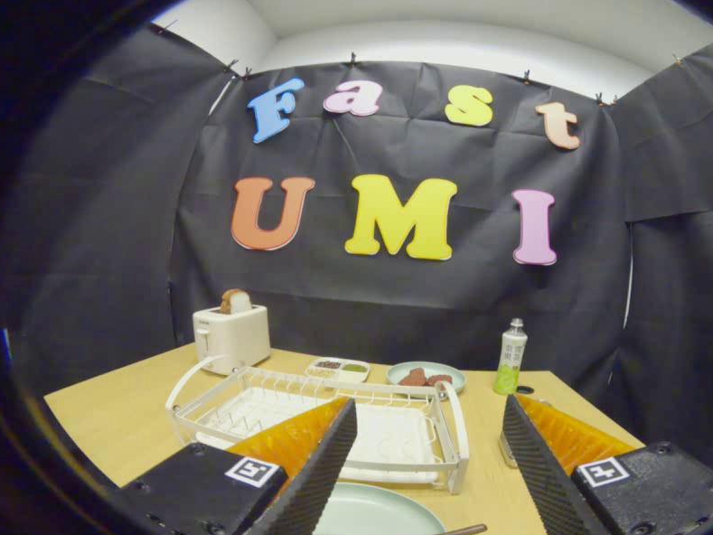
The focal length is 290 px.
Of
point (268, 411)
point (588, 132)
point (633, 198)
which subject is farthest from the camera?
point (588, 132)

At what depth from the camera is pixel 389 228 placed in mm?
927

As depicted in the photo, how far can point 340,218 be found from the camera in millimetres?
952

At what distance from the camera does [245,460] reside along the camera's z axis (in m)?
0.071

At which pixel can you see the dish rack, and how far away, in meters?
(269,409), 0.461 meters

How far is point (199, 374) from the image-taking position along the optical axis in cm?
57.6

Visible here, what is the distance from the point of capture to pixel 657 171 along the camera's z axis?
1.782 ft

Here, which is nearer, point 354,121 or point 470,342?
point 470,342

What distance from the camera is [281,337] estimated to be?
0.960m

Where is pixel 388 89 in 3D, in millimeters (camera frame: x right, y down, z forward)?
(64, -830, 970)

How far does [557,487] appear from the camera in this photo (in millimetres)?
47

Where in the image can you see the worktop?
(118, 416)

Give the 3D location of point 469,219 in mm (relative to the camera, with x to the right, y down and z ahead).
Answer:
(360, -187, 890)

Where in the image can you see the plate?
(377,520)

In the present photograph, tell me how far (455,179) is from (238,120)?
3.190ft

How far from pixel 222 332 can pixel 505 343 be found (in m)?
0.650

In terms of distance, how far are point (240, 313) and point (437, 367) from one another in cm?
54.4

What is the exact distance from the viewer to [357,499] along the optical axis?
232 millimetres

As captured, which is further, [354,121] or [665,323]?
[354,121]

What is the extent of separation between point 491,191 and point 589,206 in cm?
41.0
